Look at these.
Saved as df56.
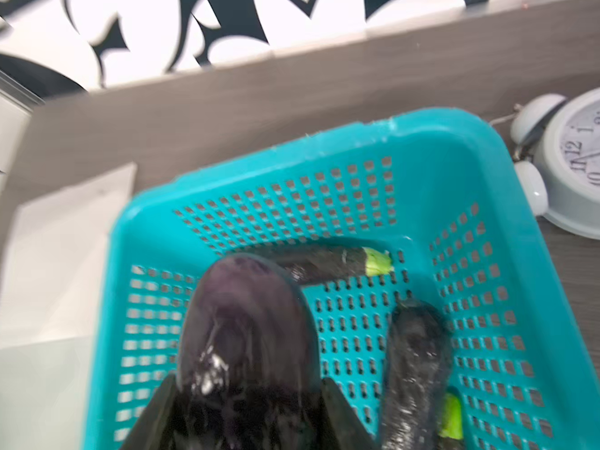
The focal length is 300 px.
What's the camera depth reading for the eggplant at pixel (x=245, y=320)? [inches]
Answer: 2.9
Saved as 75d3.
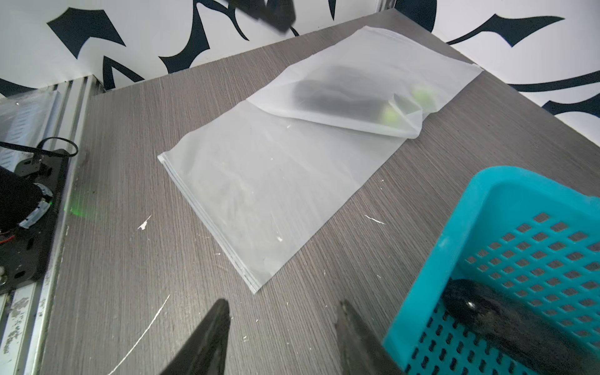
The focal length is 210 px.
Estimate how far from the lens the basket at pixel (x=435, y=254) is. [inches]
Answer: 5.1
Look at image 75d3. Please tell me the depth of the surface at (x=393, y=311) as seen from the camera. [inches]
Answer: 8.1
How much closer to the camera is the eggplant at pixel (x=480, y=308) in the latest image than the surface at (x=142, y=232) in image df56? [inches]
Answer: 2.5
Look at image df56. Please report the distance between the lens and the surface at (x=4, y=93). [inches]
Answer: 20.0
